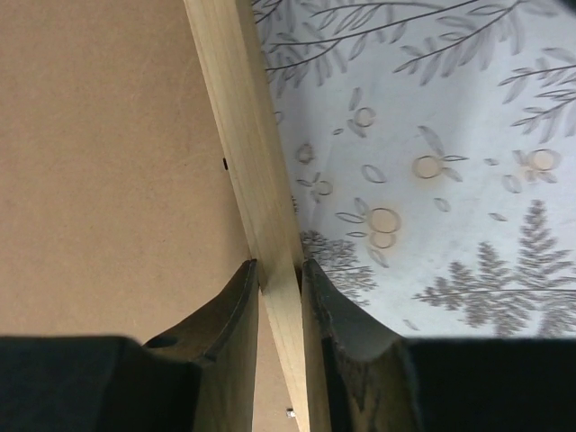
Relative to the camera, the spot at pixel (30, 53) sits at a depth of 14 cm.
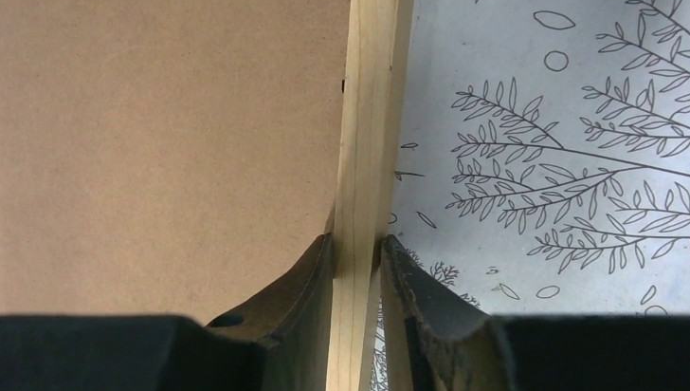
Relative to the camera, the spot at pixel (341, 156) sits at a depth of 14 cm.
